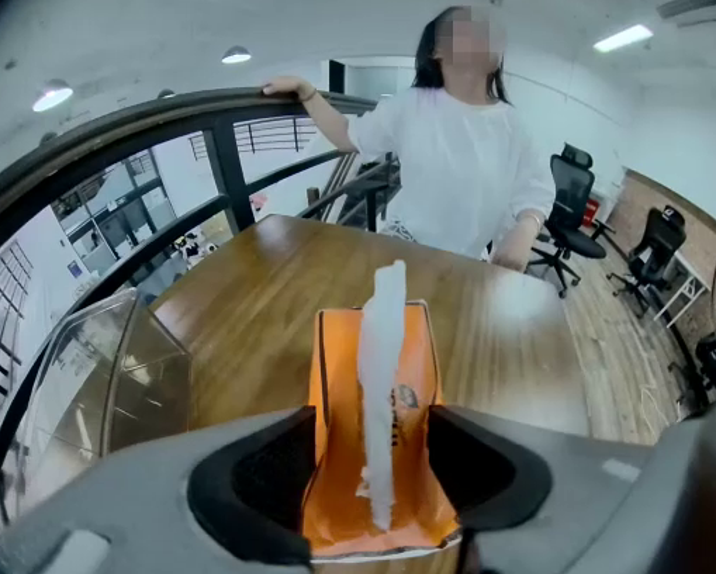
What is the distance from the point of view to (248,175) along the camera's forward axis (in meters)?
6.132

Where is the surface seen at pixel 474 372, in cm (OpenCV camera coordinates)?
(12.8, 9.4, 20.2)

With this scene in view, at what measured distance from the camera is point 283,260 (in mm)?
348

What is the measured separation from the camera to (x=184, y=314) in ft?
0.885

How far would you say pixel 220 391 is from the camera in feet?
0.625

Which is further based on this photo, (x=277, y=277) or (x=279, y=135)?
(x=279, y=135)

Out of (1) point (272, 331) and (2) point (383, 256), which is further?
(2) point (383, 256)

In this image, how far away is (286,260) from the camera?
34.8 centimetres

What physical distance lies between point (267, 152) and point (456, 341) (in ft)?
23.470

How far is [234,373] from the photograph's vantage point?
20.6cm

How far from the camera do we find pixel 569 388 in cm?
16.6

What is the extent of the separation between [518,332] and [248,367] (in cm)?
33.9

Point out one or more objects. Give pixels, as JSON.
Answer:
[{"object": "flat orange tissue holder", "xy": [343, 379]}, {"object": "white tissue", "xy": [387, 359]}]

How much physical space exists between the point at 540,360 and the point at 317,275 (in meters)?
0.332

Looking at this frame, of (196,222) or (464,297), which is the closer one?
(464,297)

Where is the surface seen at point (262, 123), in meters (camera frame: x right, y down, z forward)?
(-2.672, -4.476, 4.902)

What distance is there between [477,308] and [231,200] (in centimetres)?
57.5

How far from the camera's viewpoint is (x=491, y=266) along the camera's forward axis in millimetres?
335
